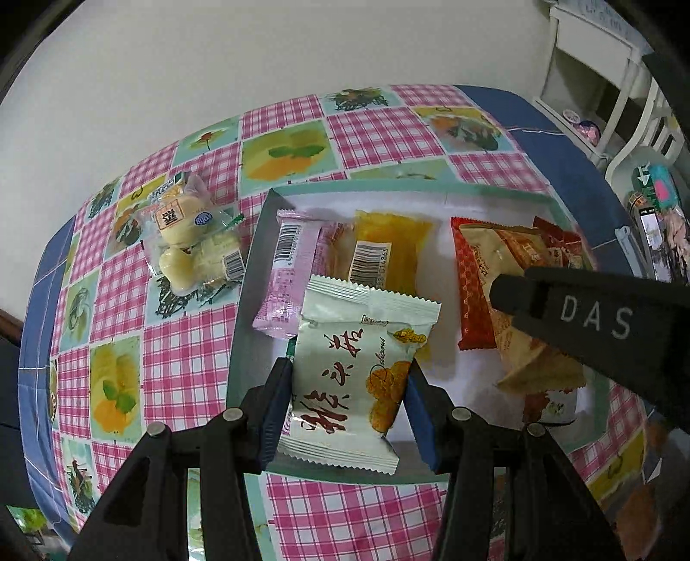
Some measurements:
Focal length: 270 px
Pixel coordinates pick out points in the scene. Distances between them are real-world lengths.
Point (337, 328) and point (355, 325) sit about 8 mm from each other.
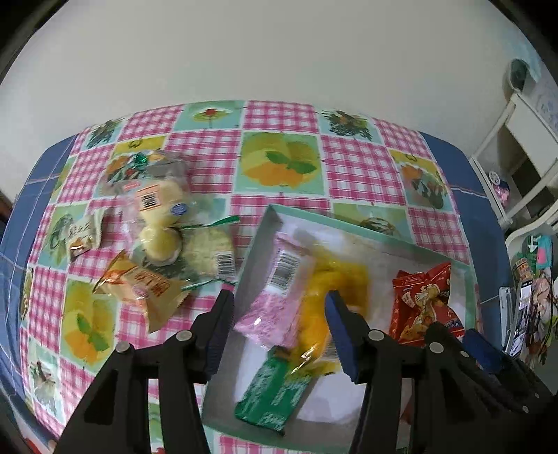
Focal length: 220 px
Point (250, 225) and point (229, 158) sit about 110 mm from each other.
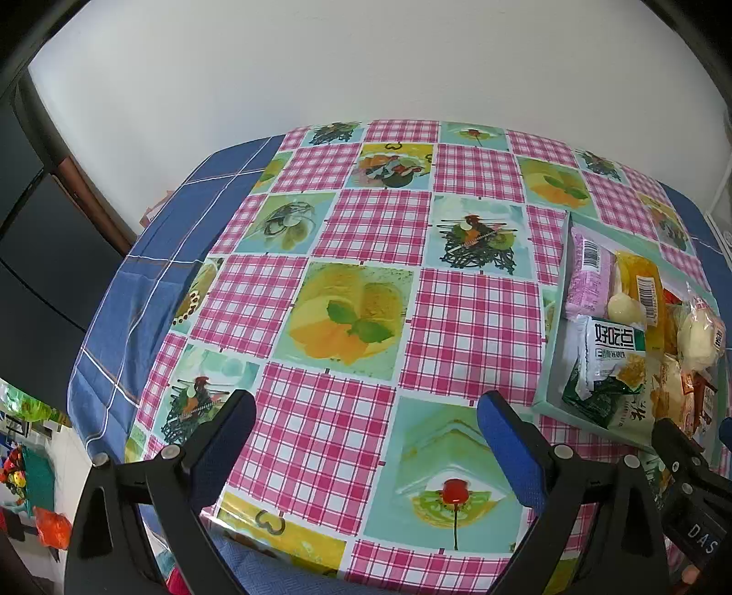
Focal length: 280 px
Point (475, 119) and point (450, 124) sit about 50 mm from each other.
